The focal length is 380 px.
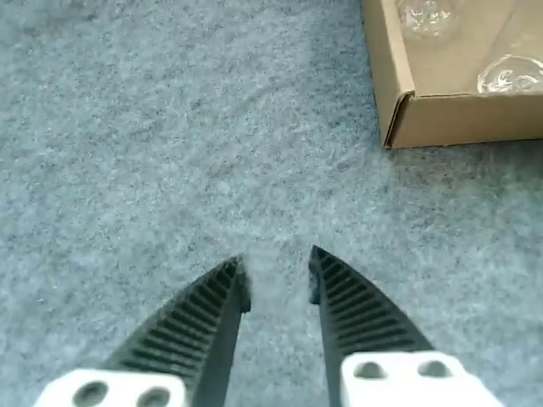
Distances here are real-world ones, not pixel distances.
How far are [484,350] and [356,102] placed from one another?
0.120m

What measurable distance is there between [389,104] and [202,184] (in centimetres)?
9.0

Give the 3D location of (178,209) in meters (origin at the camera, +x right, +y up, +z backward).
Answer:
(-0.042, -0.004, -0.177)

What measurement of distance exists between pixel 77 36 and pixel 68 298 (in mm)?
153

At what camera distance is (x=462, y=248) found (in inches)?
6.22

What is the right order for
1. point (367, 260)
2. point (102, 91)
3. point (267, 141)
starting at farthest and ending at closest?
point (102, 91)
point (267, 141)
point (367, 260)

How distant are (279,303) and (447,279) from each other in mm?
68

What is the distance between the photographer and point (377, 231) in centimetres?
16.4

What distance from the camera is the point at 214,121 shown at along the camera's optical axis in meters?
0.193

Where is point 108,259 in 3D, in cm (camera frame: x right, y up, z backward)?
(-7.2, -2.6, -17.2)

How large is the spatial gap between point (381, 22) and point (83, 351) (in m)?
0.184

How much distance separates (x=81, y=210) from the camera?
0.598 ft

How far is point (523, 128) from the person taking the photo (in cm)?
16.1

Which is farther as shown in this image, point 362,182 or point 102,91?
point 102,91

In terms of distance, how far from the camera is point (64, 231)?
17.9cm

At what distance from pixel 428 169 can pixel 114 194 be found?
0.480ft

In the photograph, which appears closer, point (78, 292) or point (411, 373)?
point (411, 373)

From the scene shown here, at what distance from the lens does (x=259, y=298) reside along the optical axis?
0.159m

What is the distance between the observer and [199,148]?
0.617 ft

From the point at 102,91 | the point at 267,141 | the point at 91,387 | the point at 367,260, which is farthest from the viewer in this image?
the point at 102,91

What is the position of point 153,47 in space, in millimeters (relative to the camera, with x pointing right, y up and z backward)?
(-65, 86, -216)

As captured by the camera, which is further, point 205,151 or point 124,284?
point 205,151

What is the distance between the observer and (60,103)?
0.208 m
